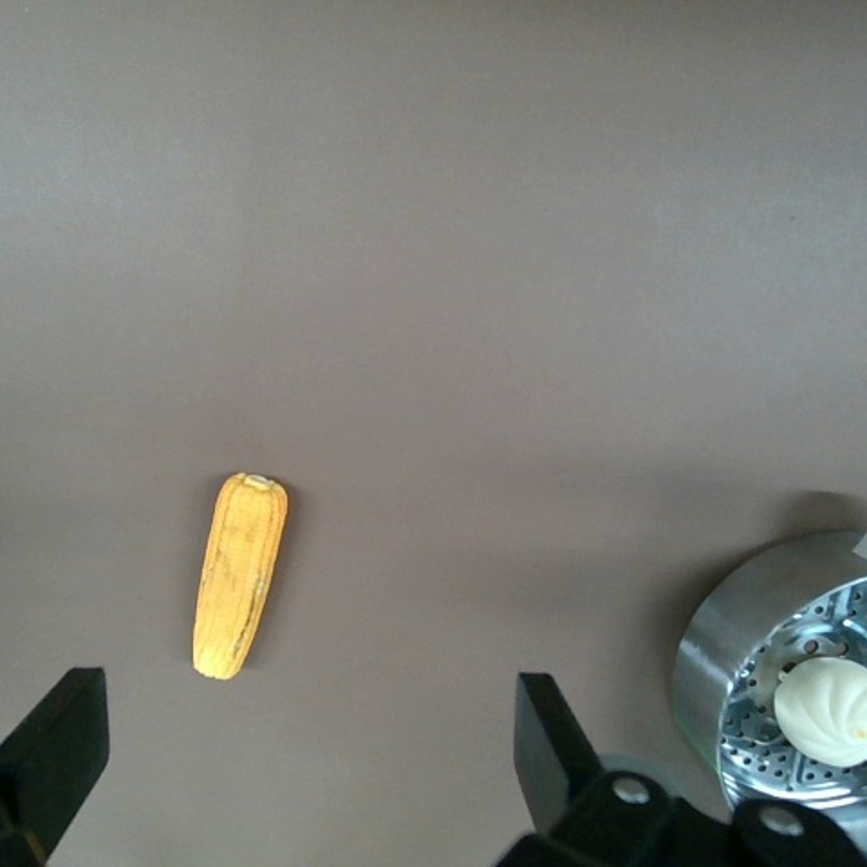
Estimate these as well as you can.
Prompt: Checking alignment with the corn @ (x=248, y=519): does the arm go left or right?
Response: Left.

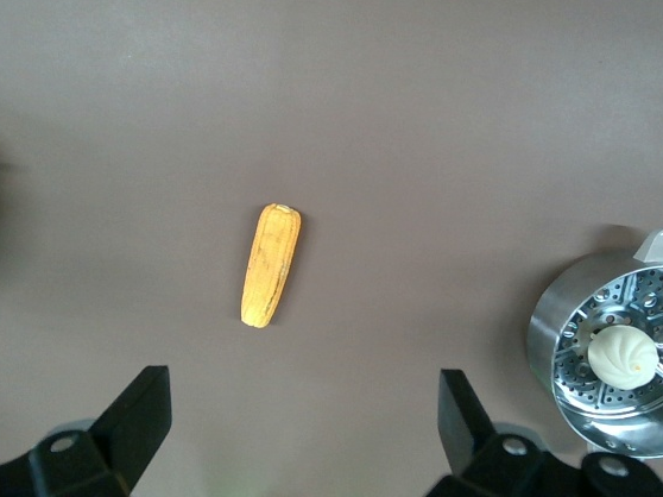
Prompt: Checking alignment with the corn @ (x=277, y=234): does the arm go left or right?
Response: Left.

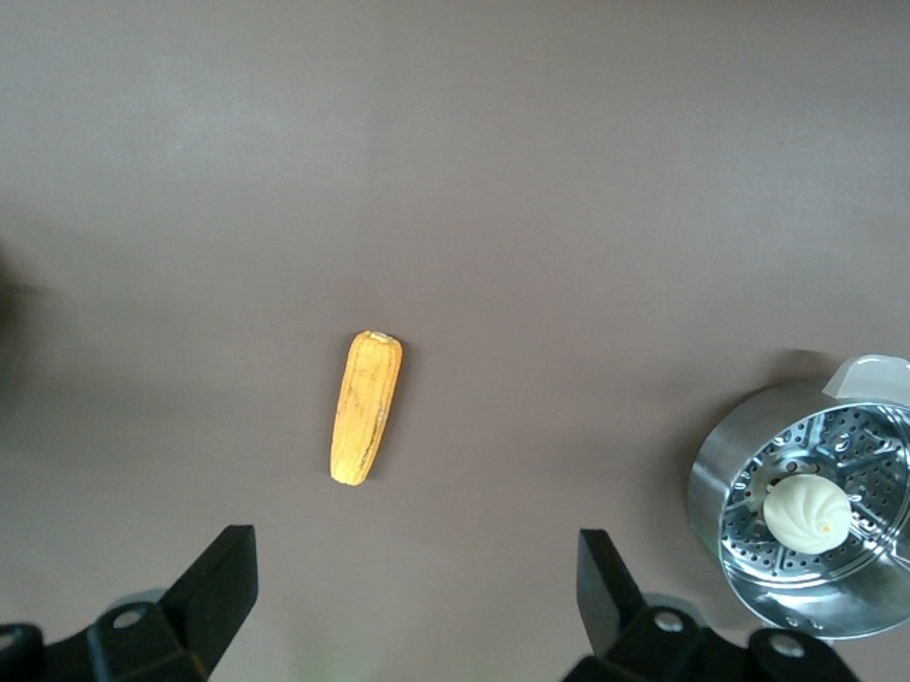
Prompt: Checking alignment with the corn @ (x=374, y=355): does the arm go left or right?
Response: Left.

